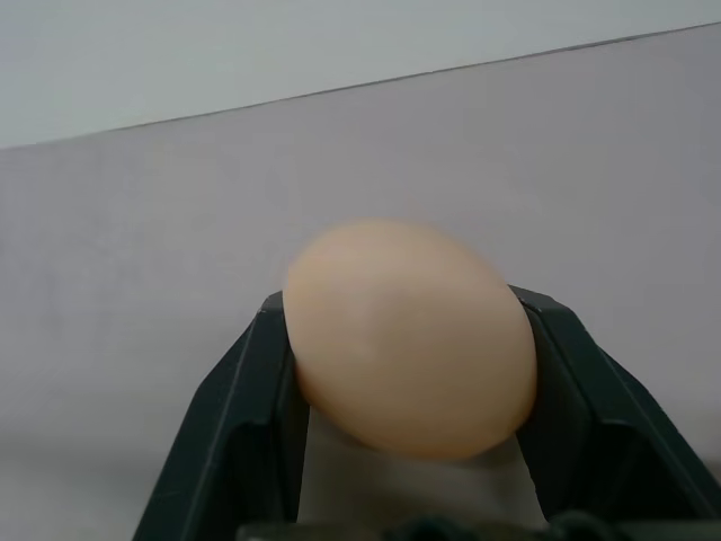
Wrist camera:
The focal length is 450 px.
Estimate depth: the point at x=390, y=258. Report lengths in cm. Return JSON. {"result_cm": 7}
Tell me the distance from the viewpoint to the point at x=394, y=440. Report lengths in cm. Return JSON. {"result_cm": 7}
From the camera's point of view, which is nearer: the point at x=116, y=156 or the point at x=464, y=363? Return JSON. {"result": "point at x=464, y=363"}
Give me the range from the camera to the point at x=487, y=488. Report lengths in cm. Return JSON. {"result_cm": 8}
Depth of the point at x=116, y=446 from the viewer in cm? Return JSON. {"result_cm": 8}
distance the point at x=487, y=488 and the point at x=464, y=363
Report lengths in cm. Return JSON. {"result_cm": 3}
